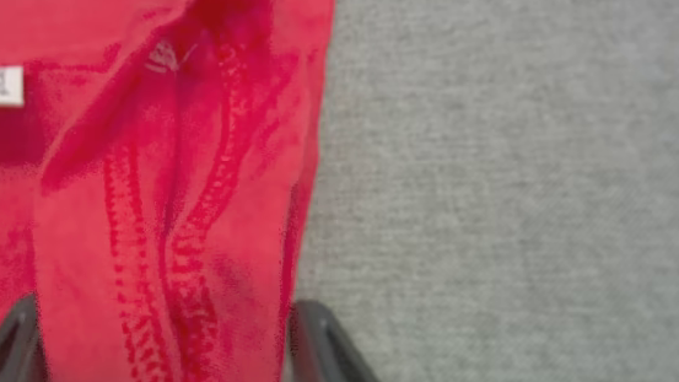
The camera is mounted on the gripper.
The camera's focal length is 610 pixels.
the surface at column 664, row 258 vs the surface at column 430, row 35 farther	the surface at column 430, row 35
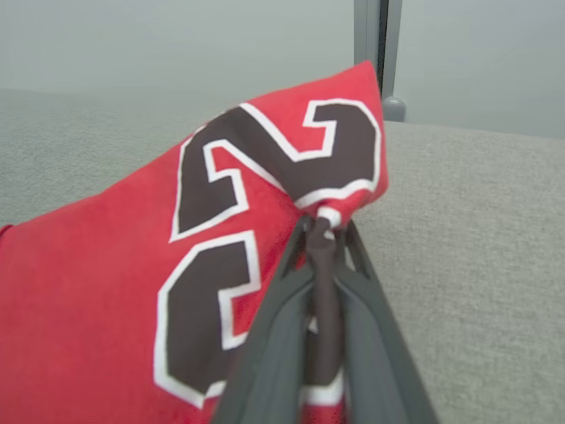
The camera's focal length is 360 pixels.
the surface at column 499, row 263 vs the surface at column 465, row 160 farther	the surface at column 465, row 160
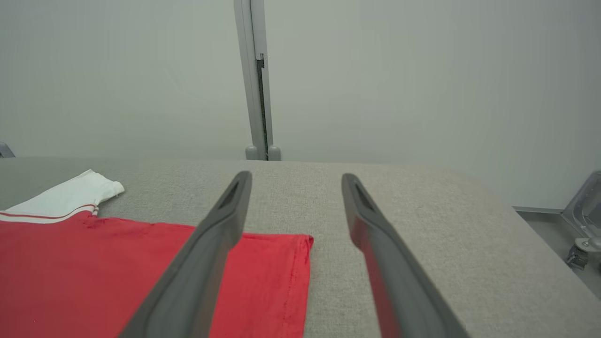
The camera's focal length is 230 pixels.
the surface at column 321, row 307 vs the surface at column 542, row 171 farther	the surface at column 542, row 171
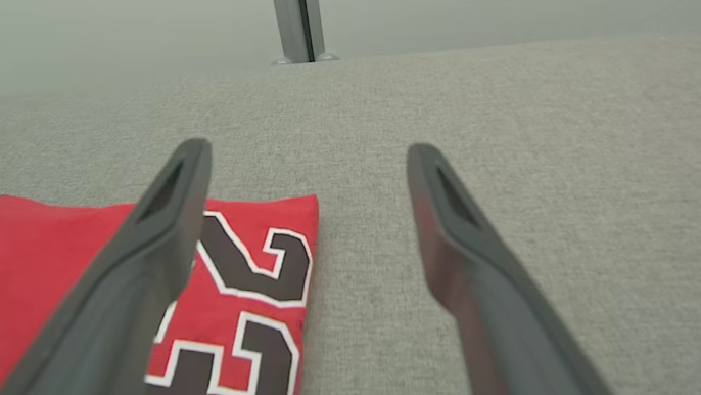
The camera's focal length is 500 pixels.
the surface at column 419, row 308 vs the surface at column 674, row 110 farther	the surface at column 674, row 110
